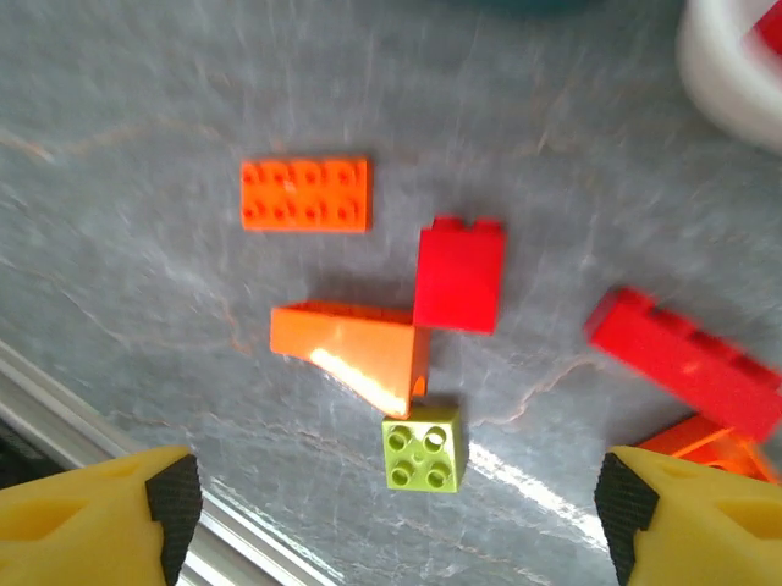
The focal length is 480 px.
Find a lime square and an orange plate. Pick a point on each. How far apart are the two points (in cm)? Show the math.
Lime square: at (423, 448), depth ~ 20.5 cm
Orange plate: at (306, 195), depth ~ 21.8 cm
Difference in the image plane ~ 12.3 cm
Depth difference = 21.8 - 20.5 = 1.3 cm
Distance = sqrt(difference in the image plane**2 + depth difference**2) = sqrt(12.3**2 + 1.3**2) = 12.4 cm
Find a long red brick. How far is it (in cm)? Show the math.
Location: (684, 360)
Edge pixels: (671, 392), (707, 333)
Span in the image = sqrt((707 - 671)**2 + (392 - 333)**2) = 69 px
Real span ~ 2.4 cm
Distance = focal length * real span / span in the image = 480 * 2.4 / 69 = 16.7 cm
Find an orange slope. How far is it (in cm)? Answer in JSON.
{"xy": [354, 348], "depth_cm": 19.6}
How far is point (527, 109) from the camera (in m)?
0.197
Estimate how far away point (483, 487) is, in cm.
21.8
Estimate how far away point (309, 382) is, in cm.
23.9
